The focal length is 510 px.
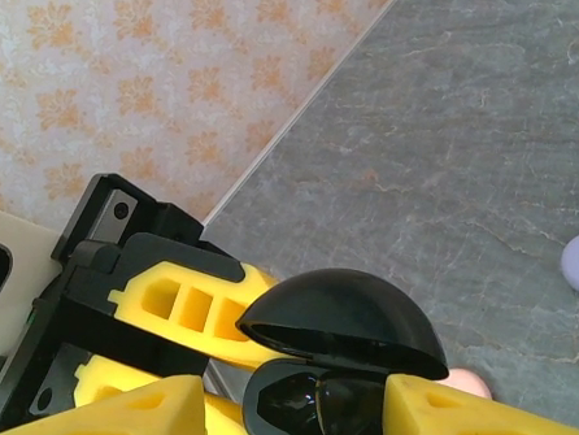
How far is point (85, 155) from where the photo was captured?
64.8 centimetres

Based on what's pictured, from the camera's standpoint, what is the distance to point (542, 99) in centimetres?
47.2

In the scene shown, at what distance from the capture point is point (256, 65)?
71.3cm

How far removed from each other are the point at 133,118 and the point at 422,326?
0.623m

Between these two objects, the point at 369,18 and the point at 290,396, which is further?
the point at 369,18

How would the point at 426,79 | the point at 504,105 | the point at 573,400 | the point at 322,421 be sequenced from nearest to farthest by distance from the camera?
the point at 322,421, the point at 573,400, the point at 504,105, the point at 426,79

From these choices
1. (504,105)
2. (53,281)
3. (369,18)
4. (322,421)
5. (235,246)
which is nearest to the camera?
(322,421)

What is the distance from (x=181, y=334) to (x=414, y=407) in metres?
0.075

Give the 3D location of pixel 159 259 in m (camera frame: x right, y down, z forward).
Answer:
(-0.037, 0.012, 0.145)

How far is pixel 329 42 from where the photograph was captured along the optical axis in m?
0.754

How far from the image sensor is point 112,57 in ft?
2.006

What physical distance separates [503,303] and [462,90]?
242 millimetres

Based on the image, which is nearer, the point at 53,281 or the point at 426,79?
the point at 53,281

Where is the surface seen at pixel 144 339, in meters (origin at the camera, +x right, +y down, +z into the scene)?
(-0.045, 0.038, 0.160)

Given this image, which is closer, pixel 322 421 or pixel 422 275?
pixel 322 421

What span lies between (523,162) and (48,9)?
52.2cm

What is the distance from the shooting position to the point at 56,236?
170 millimetres

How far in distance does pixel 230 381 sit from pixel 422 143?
1.045 ft

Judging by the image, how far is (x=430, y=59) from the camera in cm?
58.7

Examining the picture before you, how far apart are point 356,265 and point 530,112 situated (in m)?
0.221

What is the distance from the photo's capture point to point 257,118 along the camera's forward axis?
753 millimetres

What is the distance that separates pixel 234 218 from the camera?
66.6 cm

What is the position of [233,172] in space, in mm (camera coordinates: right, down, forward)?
(-86, -69, 774)
